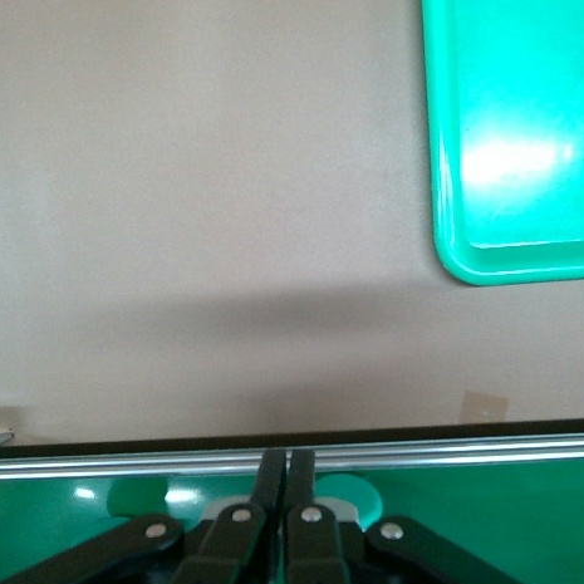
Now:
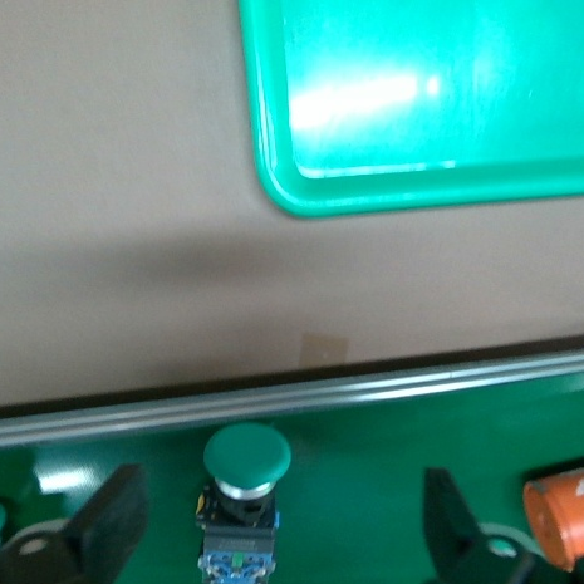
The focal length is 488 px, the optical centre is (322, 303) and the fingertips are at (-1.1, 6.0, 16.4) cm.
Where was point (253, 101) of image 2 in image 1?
[435, 181]
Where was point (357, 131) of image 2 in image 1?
[526, 206]
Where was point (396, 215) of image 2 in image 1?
[561, 283]
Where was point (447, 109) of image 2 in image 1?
out of view
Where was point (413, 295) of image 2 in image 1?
[575, 360]
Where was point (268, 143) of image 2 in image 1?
[446, 220]
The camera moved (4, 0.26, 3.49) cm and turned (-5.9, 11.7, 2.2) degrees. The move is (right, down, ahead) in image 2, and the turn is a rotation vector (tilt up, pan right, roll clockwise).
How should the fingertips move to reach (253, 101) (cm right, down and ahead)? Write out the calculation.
Same point in image 1: (435, 181)
Lens distortion: small
Without the rotation = (435, 181) rotated by (5.9, -11.7, -2.2) degrees = (330, 127)
Disparity in x = 330 - 253 = 77 px
Pixels from centre = 330 - 322 = 8 px
Depth = (focal length * move right - pixels from centre * move ahead) / disparity = (488 * 4 - 8 * 3.49) / 77 = (1952 - 27.92) / 77 = 1924.08 / 77 = 25.0 cm
Right of the camera = (x - centre x) * depth / focal length = (253 - 322) * 25.0 / 488 = -3.5 cm
Down from the camera = (y - centre y) * depth / focal length = (101 - 303) * 25.0 / 488 = -10.3 cm
From the fingertips = (right, down, depth) - fingertips = (-3.5, -10.3, 25.0) - (-1.1, 6.0, 16.4) = (-2.4, -16.3, 8.6) cm
Between the fingers? no
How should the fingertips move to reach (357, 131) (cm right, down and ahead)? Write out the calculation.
Same point in image 1: (526, 206)
Lens distortion: small
Without the rotation = (526, 206) rotated by (5.9, -11.7, -2.2) degrees = (416, 154)
Disparity in x = 416 - 357 = 59 px
Pixels from centre = 416 - 322 = 94 px
Depth = (focal length * move right - pixels from centre * move ahead) / disparity = (488 * 4 - 94 * 3.49) / 59 = (1952 - 328.06) / 59 = 1623.94 / 59 = 27.5 cm
Right of the camera = (x - centre x) * depth / focal length = (357 - 322) * 27.5 / 488 = 2.0 cm
Down from the camera = (y - centre y) * depth / focal length = (131 - 303) * 27.5 / 488 = -9.7 cm
From the fingertips = (right, down, depth) - fingertips = (2.0, -9.7, 27.5) - (-1.1, 6.0, 16.4) = (3.1, -15.7, 11.1) cm
Between the fingers? no
